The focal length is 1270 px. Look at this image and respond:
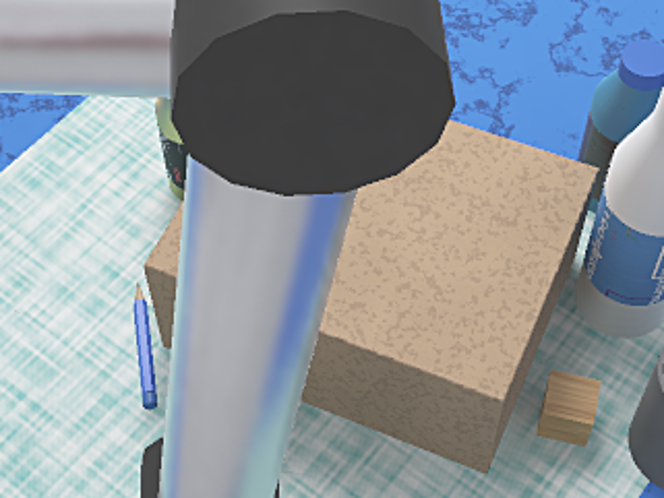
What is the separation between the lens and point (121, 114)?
923 millimetres

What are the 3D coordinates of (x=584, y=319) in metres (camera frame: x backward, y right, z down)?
(-0.822, 0.163, 0.046)

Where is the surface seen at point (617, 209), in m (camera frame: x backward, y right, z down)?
(-0.723, 0.162, -0.022)

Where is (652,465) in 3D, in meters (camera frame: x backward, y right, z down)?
(-0.746, 0.188, 0.128)

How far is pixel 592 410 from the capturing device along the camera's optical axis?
0.753m

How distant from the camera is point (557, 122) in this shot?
3.005 feet

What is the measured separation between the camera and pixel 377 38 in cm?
29.1

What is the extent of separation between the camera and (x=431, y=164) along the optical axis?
0.772m

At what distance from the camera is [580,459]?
768 millimetres

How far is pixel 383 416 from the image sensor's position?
75.8cm

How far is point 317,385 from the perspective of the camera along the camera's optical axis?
76.2cm

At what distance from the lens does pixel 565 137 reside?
2.980ft

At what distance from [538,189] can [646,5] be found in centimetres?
29.1
